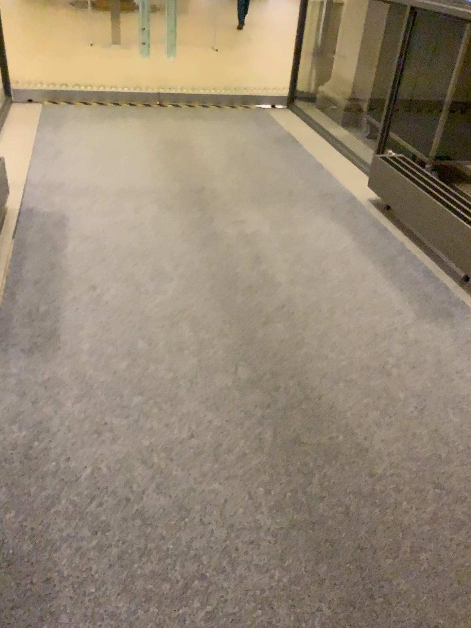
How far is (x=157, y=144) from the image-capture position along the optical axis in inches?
163

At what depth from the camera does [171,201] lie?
3271 millimetres

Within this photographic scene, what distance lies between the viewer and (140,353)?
205 centimetres

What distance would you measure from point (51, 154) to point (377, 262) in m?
2.47

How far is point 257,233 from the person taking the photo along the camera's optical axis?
9.90ft

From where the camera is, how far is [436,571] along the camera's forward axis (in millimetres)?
1404

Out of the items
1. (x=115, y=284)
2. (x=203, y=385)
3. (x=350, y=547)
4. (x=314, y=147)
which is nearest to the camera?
(x=350, y=547)

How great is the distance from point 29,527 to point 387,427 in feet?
3.85

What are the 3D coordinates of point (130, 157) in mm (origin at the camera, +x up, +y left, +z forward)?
(1107, 770, 3875)

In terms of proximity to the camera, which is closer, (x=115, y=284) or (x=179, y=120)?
(x=115, y=284)

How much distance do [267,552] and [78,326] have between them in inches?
47.2

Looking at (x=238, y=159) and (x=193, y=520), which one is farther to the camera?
(x=238, y=159)

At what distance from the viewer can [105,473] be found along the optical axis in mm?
1579

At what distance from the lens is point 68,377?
191 centimetres

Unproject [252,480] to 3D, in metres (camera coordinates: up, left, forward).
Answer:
(-0.53, -0.06, 1.60)

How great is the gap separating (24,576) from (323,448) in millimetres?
938

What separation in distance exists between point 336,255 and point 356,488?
1523 mm

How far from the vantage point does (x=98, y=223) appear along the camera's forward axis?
295 centimetres

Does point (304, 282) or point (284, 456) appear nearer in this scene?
point (284, 456)

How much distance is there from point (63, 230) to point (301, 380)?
5.29 feet

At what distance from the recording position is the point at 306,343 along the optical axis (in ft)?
7.18

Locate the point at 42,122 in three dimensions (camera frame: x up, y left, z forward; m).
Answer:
(1.54, 1.61, 4.39)

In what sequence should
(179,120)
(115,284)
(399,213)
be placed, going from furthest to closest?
(179,120)
(399,213)
(115,284)
